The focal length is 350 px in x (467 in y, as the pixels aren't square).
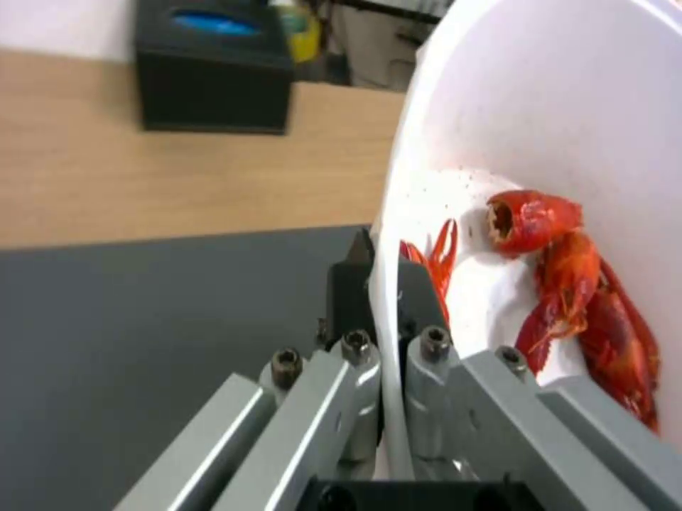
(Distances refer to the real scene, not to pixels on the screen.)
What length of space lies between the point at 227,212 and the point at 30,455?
0.838 ft

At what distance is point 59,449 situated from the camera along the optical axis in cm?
27.6

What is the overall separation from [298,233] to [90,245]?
0.762ft

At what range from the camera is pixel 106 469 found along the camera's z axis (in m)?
0.279

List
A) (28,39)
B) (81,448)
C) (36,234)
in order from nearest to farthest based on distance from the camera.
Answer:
(81,448), (36,234), (28,39)

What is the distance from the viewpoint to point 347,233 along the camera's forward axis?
1.565 feet

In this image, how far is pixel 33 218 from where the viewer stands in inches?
14.35

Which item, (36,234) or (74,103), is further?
(74,103)

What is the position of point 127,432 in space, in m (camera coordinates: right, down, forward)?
(-0.184, 0.114, 0.295)

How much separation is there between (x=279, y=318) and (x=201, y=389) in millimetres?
99

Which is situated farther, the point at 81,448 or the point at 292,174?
the point at 292,174

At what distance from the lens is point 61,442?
27.8 cm

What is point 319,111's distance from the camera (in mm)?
601

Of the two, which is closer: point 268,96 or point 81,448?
point 81,448

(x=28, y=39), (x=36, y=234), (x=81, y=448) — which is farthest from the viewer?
(x=28, y=39)

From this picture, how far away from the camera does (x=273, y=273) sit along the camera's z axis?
41.5 centimetres

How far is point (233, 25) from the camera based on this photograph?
49.0cm

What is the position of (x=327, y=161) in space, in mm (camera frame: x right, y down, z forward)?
(-19, -113, 542)

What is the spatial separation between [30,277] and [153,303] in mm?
114

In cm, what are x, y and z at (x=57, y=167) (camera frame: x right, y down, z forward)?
(-33.5, -8.0, 40.2)

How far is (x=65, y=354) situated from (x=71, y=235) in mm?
109

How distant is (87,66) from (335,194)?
38.8 cm

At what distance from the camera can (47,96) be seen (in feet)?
1.481
